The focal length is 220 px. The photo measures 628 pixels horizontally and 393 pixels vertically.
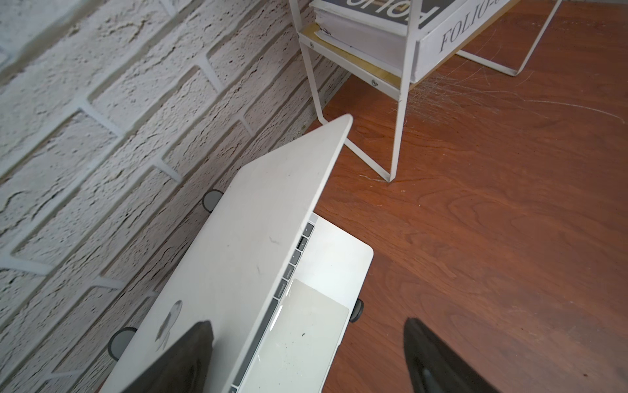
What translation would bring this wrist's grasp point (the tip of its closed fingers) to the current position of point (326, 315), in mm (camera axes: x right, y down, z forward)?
(22, 90, 194)

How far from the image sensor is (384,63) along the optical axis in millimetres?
246

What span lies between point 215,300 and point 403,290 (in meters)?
0.259

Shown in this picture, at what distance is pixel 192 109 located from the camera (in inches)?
12.43

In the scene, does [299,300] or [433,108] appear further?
[433,108]

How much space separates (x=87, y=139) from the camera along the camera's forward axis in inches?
9.68

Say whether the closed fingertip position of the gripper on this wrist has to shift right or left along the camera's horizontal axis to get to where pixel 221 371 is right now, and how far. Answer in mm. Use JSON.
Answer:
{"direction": "left", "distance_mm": 34}

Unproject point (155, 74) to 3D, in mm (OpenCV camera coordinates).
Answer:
(-187, -144, 266)

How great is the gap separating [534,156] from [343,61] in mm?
319

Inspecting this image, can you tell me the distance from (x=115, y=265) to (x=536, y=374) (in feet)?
1.807

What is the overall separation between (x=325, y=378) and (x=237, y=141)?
362 mm

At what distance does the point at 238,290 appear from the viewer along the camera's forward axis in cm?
11.9

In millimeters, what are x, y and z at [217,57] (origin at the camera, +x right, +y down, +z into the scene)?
(-130, -190, 310)

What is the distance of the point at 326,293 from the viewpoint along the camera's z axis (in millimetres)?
294

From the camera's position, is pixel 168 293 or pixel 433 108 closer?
pixel 168 293

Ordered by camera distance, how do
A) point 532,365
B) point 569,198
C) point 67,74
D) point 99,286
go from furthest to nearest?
1. point 99,286
2. point 569,198
3. point 532,365
4. point 67,74

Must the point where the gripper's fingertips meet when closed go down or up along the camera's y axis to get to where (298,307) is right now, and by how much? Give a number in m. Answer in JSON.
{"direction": "down", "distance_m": 0.077}

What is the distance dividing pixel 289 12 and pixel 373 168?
27.9 cm

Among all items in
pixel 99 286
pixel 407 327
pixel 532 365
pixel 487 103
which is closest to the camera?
pixel 407 327

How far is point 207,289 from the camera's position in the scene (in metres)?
0.155

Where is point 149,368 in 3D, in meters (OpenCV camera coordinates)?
(-0.049, 0.048, 0.067)

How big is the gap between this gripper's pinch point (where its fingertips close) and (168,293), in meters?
0.198

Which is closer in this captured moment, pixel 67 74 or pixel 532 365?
pixel 67 74

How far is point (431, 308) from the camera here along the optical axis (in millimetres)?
285

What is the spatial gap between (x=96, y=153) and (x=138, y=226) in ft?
0.375

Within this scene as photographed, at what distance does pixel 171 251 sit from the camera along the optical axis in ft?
1.282

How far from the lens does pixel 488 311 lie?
0.268 m
